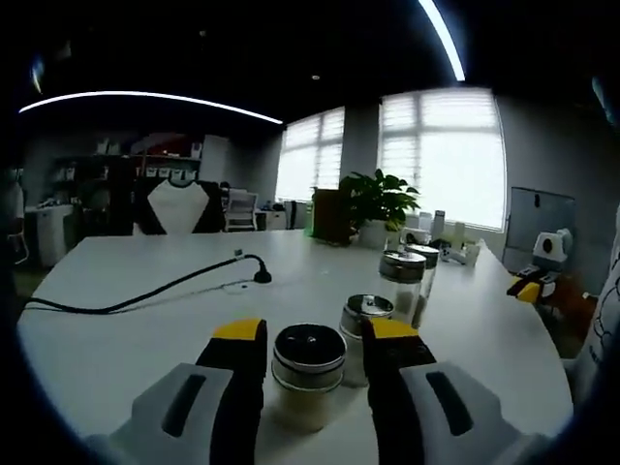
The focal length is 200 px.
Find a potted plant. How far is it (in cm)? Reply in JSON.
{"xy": [380, 201], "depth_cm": 89.4}
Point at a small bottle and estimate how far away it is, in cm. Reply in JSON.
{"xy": [401, 268], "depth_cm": 19.8}
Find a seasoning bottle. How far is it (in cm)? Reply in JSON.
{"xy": [308, 351], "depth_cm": 9.7}
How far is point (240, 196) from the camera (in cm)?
277.8
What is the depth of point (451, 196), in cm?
199.7
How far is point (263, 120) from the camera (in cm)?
441.8
